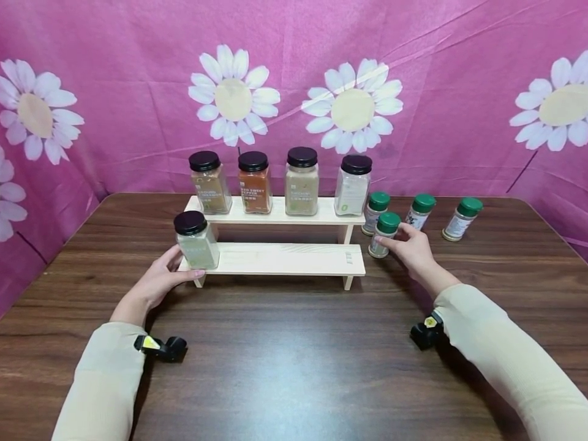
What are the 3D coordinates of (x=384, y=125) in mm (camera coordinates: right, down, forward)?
(175, -205, 547)

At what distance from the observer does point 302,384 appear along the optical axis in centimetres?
37.0

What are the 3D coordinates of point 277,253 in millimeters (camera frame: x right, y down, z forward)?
(-27, 62, 472)

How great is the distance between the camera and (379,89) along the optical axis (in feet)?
1.66

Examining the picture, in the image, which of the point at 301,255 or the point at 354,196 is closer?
the point at 354,196

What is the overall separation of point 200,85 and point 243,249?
0.36 m

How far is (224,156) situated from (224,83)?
0.499 ft

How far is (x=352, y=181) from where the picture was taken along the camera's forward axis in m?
0.41

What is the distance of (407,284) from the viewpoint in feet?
1.58

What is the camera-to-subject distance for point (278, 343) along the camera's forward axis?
40.9cm

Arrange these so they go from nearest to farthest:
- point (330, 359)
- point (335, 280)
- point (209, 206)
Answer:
point (330, 359) → point (209, 206) → point (335, 280)

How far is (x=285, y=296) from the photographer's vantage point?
0.47 m

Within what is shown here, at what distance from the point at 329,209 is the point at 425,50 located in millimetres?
328

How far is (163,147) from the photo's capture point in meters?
0.63

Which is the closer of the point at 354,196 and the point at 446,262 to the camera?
the point at 354,196

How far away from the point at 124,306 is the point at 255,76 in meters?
0.46

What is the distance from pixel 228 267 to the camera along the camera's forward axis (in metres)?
0.45

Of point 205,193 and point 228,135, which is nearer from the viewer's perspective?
point 205,193

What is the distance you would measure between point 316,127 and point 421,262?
33.7 cm

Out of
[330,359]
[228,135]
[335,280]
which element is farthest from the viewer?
[228,135]

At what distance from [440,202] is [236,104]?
1.540ft

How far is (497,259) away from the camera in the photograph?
20.81 inches

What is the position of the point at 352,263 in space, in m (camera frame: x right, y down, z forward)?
(0.096, 0.077, 0.459)
